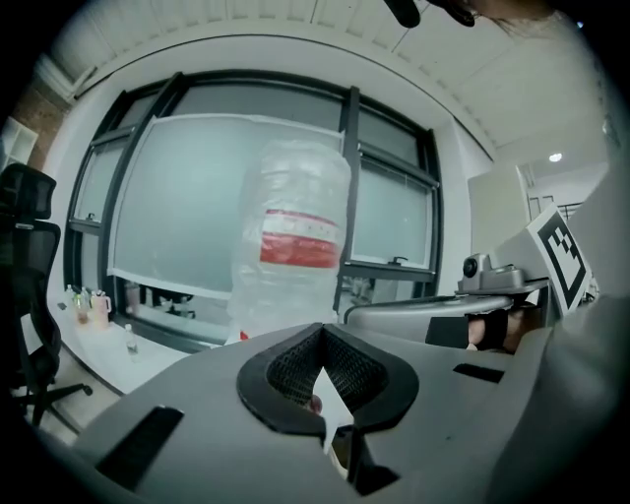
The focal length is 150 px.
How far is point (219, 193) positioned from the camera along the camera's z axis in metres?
0.758

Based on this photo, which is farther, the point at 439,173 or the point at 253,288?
the point at 439,173

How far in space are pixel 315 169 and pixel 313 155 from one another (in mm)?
33

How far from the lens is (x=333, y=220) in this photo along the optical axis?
313 mm

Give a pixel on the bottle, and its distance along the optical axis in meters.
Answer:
(295, 246), 0.269 meters

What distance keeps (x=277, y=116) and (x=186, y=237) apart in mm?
1104

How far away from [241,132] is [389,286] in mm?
1544

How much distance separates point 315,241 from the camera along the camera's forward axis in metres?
0.283

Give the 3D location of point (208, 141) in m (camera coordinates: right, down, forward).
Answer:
(-0.751, -0.741, 0.718)

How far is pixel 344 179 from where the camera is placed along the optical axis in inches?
12.65

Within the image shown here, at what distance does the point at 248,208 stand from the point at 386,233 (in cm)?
96.0

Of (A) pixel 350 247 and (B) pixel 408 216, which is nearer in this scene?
(A) pixel 350 247

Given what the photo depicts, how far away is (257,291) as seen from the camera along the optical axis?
0.257 metres

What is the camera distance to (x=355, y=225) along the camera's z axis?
94.3 cm

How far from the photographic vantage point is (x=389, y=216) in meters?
1.018

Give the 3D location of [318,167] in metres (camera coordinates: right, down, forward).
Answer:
(-0.004, -0.167, 0.273)

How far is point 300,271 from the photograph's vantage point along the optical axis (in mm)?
275

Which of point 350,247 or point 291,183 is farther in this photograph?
point 350,247
